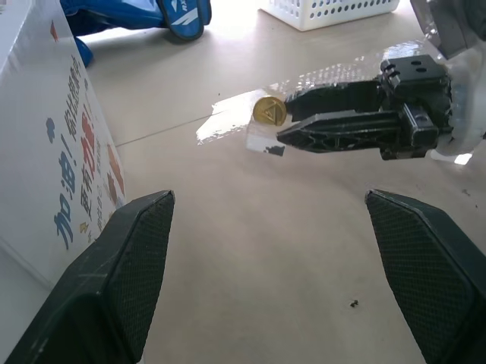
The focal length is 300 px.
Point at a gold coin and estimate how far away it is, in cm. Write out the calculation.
Pixel: (270, 111)
Edge pixels: (254, 107), (286, 113)
Size in the image = sqrt((286 - 254)^2 + (113 - 107)^2) = 33 px
Real size: about 2.5 cm
Depth = focal length * real size / size in the image = 300 * 2.5 / 33 = 22.7 cm
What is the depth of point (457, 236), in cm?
6.6
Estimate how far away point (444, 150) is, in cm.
20.0
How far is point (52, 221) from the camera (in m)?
0.09
